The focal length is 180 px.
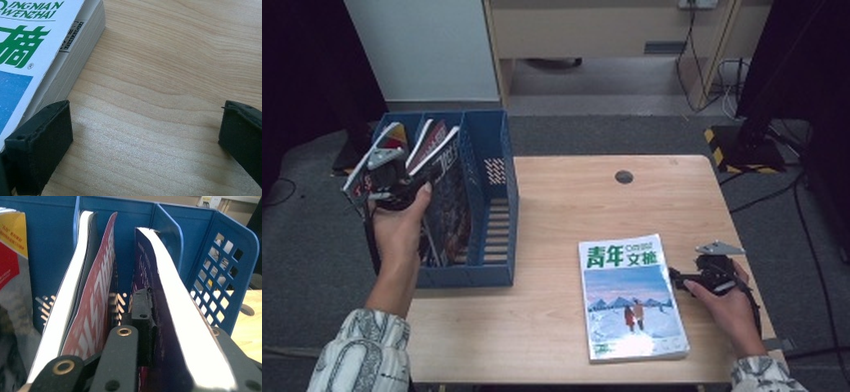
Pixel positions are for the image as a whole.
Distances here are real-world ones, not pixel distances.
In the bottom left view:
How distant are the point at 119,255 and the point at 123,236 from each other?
0.087ft

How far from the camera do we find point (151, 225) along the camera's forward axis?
8.20 inches

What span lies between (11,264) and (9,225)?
37 mm

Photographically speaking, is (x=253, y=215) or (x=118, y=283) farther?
(x=253, y=215)

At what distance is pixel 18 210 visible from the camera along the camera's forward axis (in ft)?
0.576

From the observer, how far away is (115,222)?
20.1 cm

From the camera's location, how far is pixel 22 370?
218mm

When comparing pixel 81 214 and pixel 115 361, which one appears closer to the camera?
pixel 115 361

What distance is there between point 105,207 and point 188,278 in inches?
6.42

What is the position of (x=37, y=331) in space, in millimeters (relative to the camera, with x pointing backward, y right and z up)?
(-274, -140, -56)

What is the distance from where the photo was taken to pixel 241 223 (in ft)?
5.066

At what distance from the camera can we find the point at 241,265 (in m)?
0.182

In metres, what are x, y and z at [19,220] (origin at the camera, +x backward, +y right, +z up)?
(-0.172, -0.106, 0.069)

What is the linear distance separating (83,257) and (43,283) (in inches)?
6.56

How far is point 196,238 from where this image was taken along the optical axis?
236mm

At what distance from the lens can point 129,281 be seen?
26.2 cm
